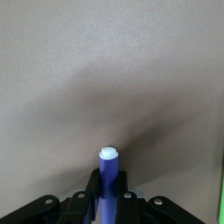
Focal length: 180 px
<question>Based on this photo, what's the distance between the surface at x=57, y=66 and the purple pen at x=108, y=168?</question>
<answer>8.8 cm</answer>
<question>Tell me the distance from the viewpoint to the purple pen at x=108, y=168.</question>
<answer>14.2 cm</answer>
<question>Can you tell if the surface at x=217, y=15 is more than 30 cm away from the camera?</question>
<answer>no</answer>
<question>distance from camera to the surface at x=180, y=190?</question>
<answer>15.9 cm</answer>
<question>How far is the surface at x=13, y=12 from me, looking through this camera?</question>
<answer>13.5 cm</answer>
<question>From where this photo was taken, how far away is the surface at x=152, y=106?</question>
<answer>14.5 cm</answer>
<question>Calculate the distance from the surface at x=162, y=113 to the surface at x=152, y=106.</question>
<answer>1.1 cm</answer>
